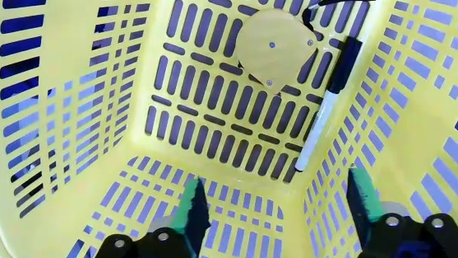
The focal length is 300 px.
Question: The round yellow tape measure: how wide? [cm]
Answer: To fit around the round yellow tape measure, the fingers should spread 5.7 cm.

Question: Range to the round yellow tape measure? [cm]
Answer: The camera sees the round yellow tape measure at a depth of 23.3 cm.

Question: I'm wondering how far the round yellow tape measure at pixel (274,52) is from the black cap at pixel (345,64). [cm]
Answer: Measured point to point, the black cap and the round yellow tape measure are 6.3 cm apart.

